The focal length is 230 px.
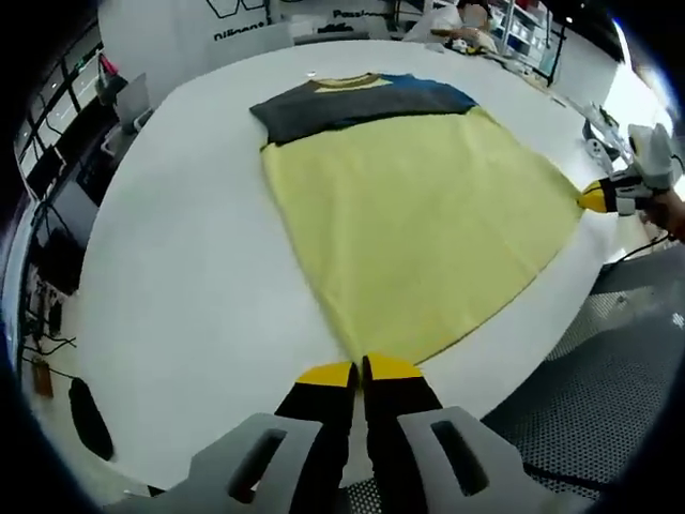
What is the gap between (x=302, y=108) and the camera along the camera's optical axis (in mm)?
248

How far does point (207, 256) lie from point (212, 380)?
9.7cm

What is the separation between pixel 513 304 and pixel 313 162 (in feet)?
0.70

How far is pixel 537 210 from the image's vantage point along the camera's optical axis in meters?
0.18

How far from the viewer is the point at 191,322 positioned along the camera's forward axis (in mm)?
133

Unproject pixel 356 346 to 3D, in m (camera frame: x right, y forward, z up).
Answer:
(0.006, 0.127, -0.053)

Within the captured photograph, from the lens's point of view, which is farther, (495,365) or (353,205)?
(353,205)

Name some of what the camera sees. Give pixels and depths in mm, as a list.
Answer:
- white table (193, 278): 150 mm

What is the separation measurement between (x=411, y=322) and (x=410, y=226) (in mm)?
72

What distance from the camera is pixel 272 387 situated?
0.381 feet

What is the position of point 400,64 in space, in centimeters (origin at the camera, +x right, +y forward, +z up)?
(13.7, 41.6, 49.6)

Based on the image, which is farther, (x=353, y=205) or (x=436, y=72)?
(x=436, y=72)

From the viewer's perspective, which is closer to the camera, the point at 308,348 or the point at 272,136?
the point at 308,348

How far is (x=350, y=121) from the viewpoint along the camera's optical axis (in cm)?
23.6

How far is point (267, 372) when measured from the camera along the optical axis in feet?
0.40

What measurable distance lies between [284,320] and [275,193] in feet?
0.36

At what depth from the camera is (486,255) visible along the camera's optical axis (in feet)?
0.50

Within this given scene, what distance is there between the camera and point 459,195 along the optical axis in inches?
7.12
